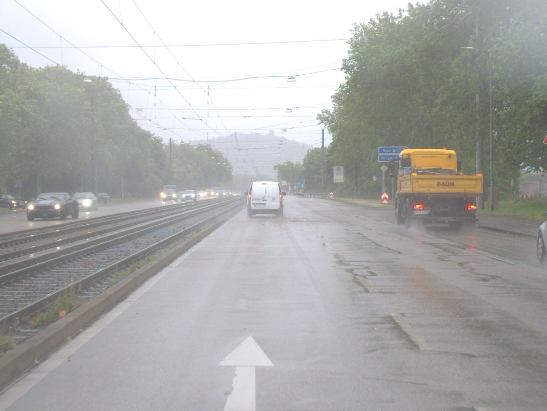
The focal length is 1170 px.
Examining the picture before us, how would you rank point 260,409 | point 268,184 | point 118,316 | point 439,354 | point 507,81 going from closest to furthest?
point 260,409
point 439,354
point 118,316
point 268,184
point 507,81

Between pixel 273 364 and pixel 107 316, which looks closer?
pixel 273 364

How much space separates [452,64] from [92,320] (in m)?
66.1

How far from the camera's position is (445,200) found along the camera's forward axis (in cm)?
4104

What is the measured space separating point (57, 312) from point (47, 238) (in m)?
23.8

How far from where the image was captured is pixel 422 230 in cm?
4036

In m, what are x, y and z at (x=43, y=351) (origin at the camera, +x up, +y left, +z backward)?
(-1.26, 2.00, -10.20)

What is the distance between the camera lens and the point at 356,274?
64.3 ft

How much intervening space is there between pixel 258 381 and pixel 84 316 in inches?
148

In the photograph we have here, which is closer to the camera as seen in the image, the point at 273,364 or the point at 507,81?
the point at 273,364

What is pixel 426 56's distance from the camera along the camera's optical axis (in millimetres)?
76569

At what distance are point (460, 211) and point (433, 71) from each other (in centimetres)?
3727

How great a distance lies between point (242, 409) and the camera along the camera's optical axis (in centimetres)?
800

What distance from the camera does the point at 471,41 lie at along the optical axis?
75912mm

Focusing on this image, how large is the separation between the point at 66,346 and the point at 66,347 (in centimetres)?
17

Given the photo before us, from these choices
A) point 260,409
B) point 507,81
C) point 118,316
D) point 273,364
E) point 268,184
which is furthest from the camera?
point 507,81

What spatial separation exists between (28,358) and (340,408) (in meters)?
2.90

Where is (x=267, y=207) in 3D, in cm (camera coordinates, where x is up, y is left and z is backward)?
(-7, 28, -5606)

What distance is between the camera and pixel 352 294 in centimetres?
1619

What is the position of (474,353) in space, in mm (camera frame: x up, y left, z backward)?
(-1344, -1838, -10714)

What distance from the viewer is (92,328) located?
12.5m

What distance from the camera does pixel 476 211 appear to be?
134 ft

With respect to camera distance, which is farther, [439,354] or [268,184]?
[268,184]
